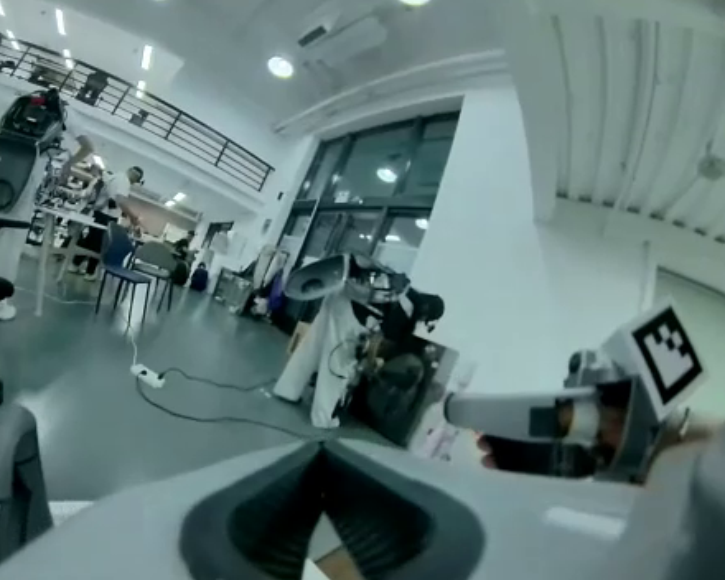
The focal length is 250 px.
What's the distance from my viewpoint to the spot at x=279, y=233, in meters? No need to be exact. Reply in plain English.
Close to 5.1 meters.
Could you work out the distance between the spot at x=371, y=432 and the spot at x=336, y=155, in meters? No need to be exact. Reply in plain English.
It comes to 5.1 meters.
The spot at x=221, y=160 nearer to the lens than the spot at x=371, y=432? (Y/N)
N.
What's the distance to the spot at x=422, y=350 from the camera position, in meters? No need to be exact. Reply in plain English.
About 1.8 meters.
Depth to the spot at x=336, y=155, please. Measure in meters. No need to be exact. Reply in plain English.
5.0 meters from the camera.
Check whether the spot at x=483, y=300 lies at a greater depth than the spot at x=353, y=150. (Y/N)
N.
How far is the spot at x=483, y=300 located from the spot at x=221, y=160, in meters? No need to be exact. Reply in plain English.
My estimate is 5.7 meters.
In the actual world, the spot at x=353, y=150 is how far from the spot at x=279, y=233, in meters? No need to be exact. Reply in plain English.
2.3 meters or so.
